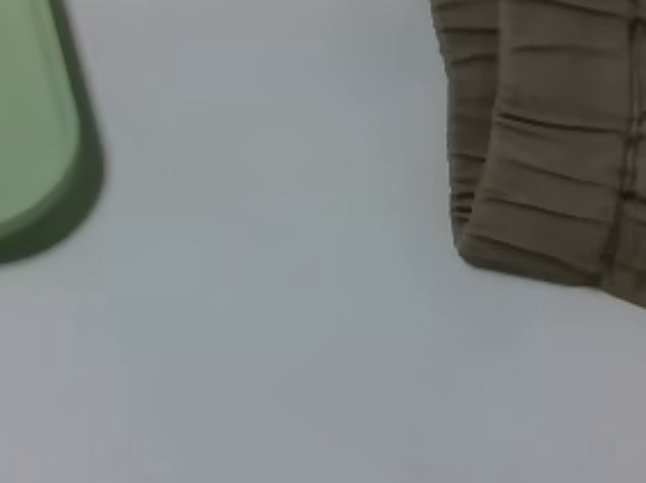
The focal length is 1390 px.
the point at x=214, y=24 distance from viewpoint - 44.1 centimeters
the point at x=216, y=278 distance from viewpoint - 39.5 centimeters
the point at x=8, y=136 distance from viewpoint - 40.8 centimeters
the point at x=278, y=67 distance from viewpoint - 43.5 centimeters
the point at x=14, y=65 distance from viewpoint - 42.2 centimeters
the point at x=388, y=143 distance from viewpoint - 42.4 centimeters
